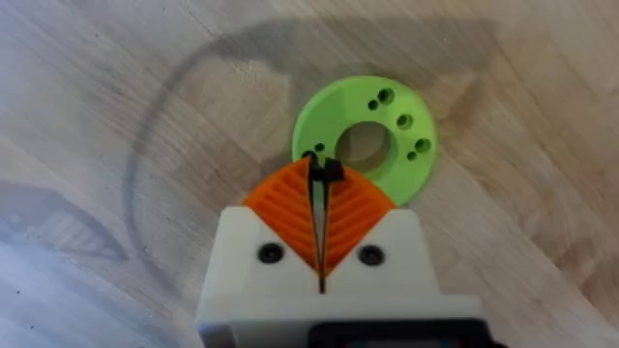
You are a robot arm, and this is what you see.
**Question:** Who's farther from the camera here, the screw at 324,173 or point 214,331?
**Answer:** screw at 324,173

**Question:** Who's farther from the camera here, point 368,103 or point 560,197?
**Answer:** point 560,197

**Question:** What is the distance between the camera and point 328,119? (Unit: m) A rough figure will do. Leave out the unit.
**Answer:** 0.21

